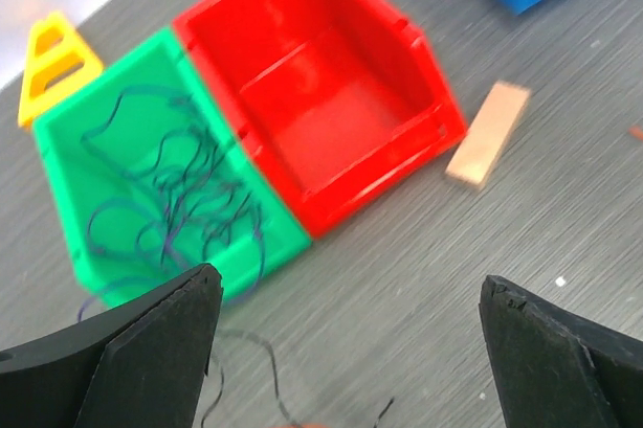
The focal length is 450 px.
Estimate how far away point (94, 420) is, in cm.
7.8
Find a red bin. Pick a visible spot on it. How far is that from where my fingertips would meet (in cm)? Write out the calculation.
Where the fingertips would meet: pixel (349, 285), depth: about 14.9 cm
Red bin: pixel (314, 61), depth: about 37.0 cm
Forward = object depth - fingertip depth = 37.0 - 14.9 = 22.1 cm
Right of the fingertips: about -3.3 cm
Down from the fingertips: about -15.6 cm
Distance = sqrt(forward^2 + right^2 + down^2) = sqrt(22.1^2 + (-3.3)^2 + (-15.6)^2) = 27.3 cm
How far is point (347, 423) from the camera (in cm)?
26.9
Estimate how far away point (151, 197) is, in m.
0.363
